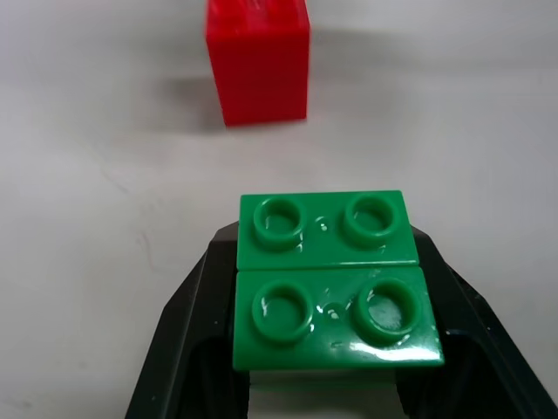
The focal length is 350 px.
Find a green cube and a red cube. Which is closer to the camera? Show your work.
Green cube: at (340, 229), depth ≈ 7.0 cm
Red cube: at (258, 38), depth ≈ 10.1 cm
Depths: 7.0 < 10.1
Closer to the camera: green cube
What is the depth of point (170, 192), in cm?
11.9
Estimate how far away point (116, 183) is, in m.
0.122
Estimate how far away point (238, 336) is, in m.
0.061
